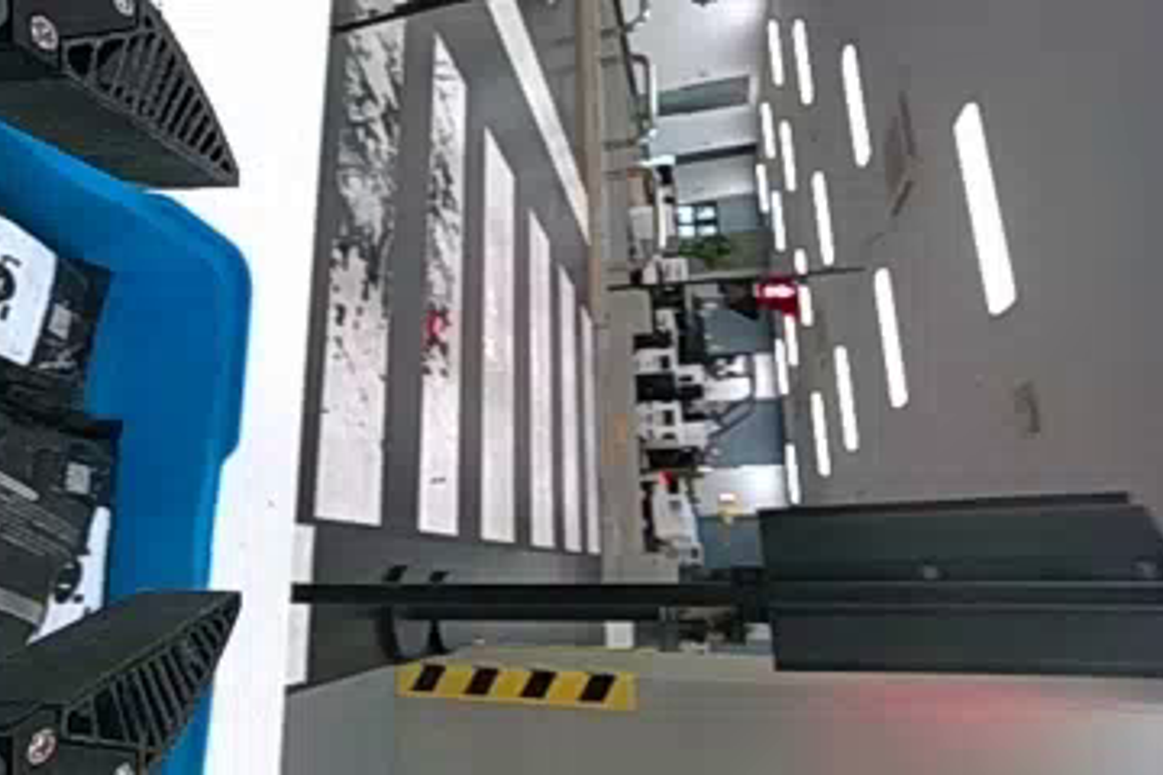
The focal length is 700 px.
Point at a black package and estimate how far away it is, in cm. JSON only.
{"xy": [59, 450], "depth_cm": 33.1}
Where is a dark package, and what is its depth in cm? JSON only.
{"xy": [8, 298], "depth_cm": 29.6}
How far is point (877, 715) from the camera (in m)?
1.886
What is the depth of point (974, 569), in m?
1.390
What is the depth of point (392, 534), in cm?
240.0
